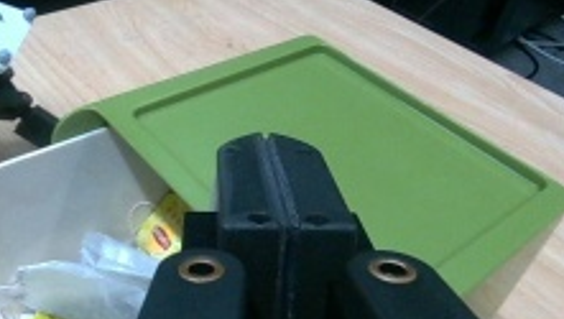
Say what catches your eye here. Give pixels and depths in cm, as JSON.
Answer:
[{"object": "tea bags", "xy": [80, 287], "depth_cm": 22.3}]

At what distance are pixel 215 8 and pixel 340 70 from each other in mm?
345

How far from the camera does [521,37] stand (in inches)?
78.17

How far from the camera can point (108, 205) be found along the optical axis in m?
0.239

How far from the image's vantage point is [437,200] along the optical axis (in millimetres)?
203

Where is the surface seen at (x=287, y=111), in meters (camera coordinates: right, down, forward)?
(0.001, -0.020, 0.232)

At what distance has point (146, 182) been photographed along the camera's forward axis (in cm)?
24.8

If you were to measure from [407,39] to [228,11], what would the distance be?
18.2cm

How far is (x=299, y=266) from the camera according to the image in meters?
0.082

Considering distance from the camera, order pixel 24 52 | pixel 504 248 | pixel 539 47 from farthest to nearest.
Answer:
1. pixel 539 47
2. pixel 24 52
3. pixel 504 248

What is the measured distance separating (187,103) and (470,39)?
152.2cm

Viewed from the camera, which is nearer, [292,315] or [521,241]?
[292,315]

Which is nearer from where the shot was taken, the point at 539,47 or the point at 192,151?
the point at 192,151

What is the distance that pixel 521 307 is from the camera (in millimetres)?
336

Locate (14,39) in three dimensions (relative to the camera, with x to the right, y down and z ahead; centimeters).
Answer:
(-13.4, -6.0, 26.3)

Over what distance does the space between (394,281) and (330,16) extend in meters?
0.548

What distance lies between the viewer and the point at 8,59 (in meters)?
0.244

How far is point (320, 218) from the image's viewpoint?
3.31 inches
